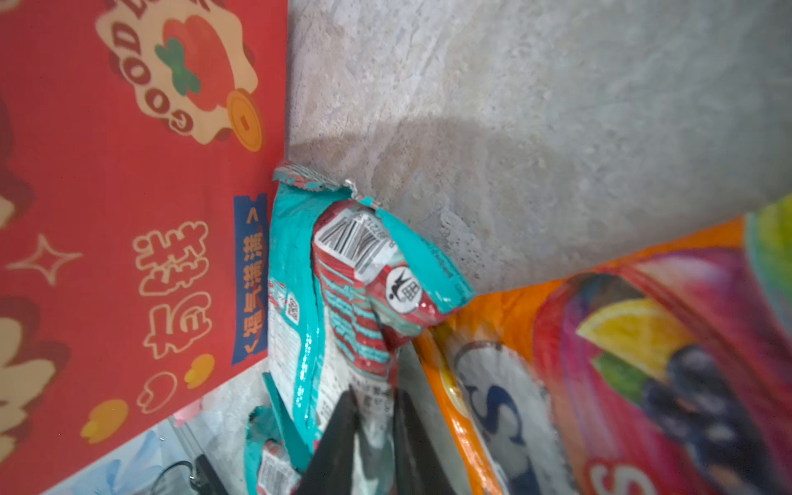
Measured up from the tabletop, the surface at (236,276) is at four centimetres.
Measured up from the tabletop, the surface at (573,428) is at three centimetres.
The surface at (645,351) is three centimetres above the tabletop.
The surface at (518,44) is zero centimetres above the tabletop.
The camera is eleven centimetres above the tabletop.
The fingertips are four centimetres off the tabletop.
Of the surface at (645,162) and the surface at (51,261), the surface at (645,162) is lower.
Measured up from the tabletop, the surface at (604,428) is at three centimetres.
